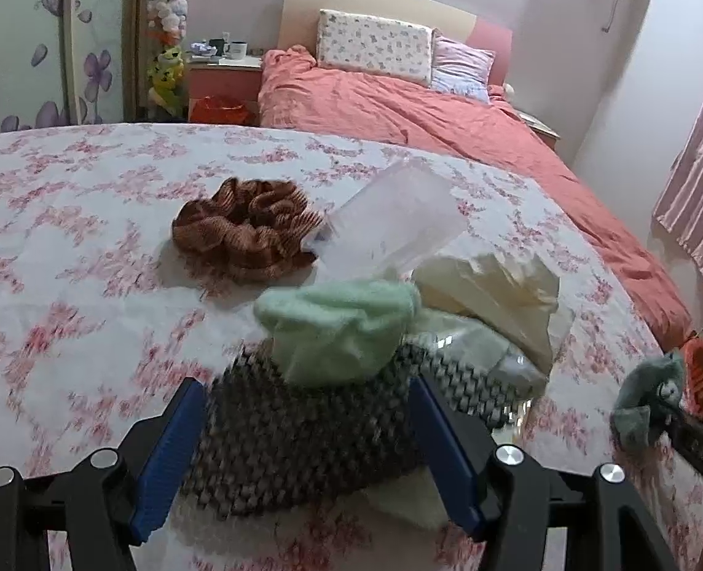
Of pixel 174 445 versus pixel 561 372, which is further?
pixel 561 372

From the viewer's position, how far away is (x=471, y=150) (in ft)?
4.397

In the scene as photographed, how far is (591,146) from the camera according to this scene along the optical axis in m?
2.630

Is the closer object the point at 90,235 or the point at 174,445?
the point at 174,445

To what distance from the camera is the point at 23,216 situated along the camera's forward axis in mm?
211

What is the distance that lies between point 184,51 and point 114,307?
2175 millimetres

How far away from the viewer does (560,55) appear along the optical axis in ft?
7.067

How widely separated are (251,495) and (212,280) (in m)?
0.133

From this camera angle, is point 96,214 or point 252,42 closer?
point 96,214

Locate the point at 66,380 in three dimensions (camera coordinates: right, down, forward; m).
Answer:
(-0.138, 0.047, 0.142)

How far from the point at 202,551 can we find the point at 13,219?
0.276 m

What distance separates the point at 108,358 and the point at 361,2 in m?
2.319

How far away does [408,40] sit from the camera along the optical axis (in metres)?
1.839

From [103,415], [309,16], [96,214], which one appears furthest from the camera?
[309,16]

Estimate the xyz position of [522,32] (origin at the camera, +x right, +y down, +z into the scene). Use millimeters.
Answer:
(1256, -1743, 2023)

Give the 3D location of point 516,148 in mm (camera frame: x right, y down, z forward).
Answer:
(763, -614, 1532)

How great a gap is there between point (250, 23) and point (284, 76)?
0.704 meters

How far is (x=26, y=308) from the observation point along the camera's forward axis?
0.160 meters

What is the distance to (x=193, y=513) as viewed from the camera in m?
0.122

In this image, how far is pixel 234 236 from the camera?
20.8cm

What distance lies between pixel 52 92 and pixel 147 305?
5.086 feet

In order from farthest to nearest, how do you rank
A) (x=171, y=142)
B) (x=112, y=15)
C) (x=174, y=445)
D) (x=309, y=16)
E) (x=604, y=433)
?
(x=309, y=16) > (x=112, y=15) > (x=171, y=142) > (x=604, y=433) > (x=174, y=445)

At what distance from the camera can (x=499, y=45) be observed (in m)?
2.021
